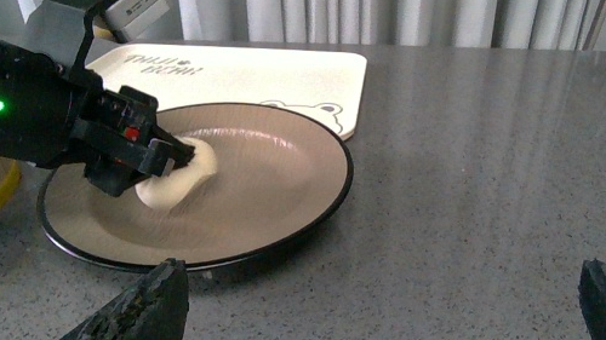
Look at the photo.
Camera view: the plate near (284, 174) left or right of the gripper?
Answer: Left
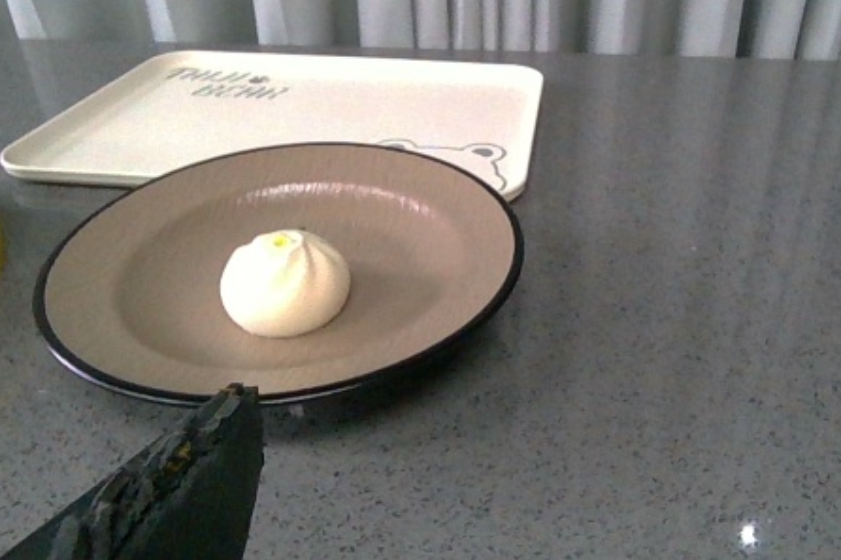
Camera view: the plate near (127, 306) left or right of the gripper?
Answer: Left
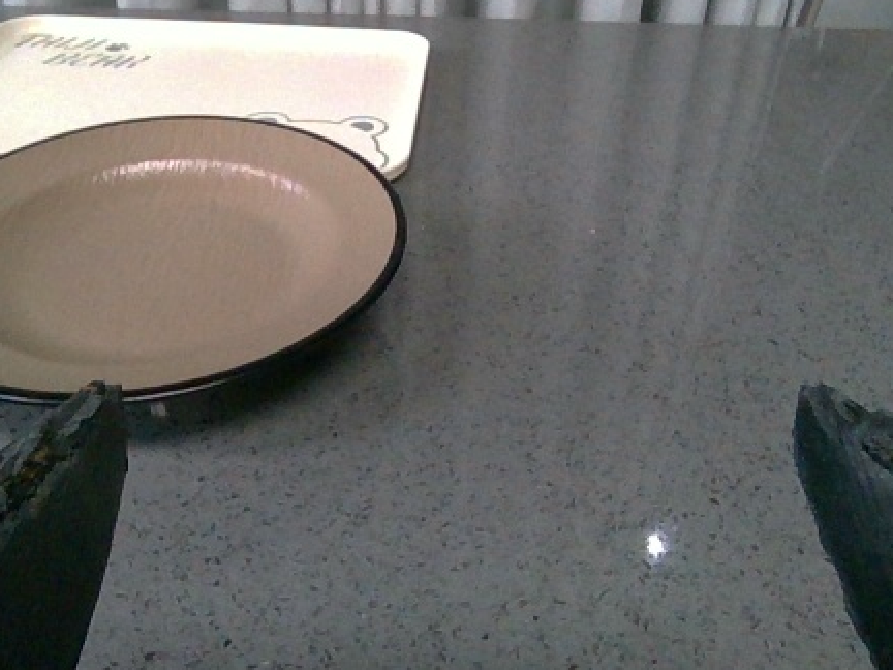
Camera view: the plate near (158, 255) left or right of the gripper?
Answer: Left
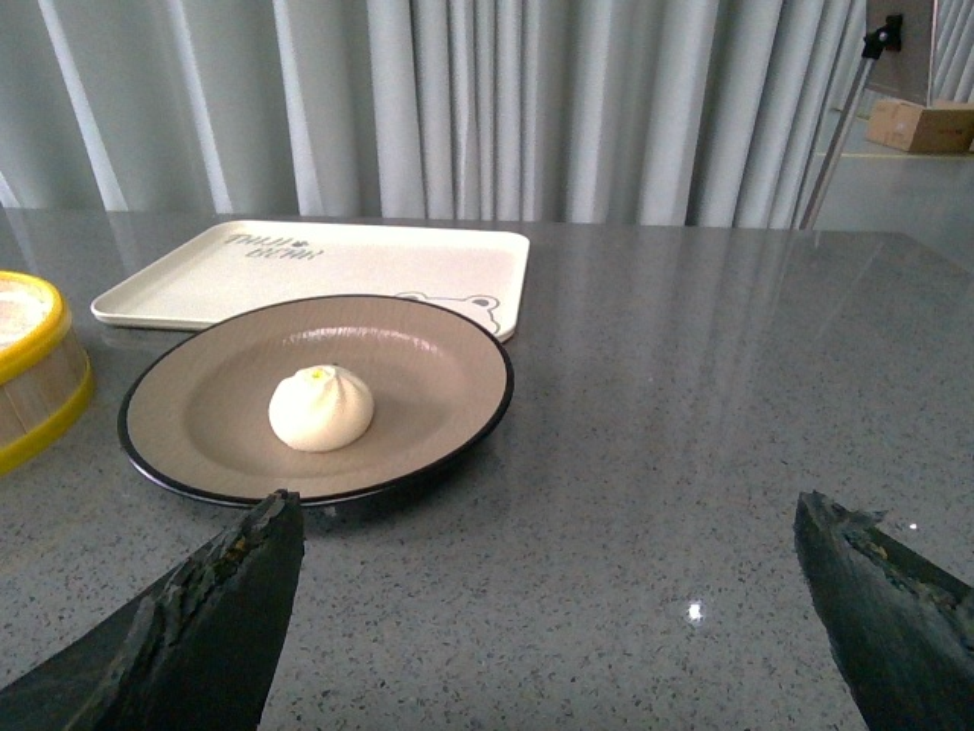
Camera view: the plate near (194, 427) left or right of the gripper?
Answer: Left
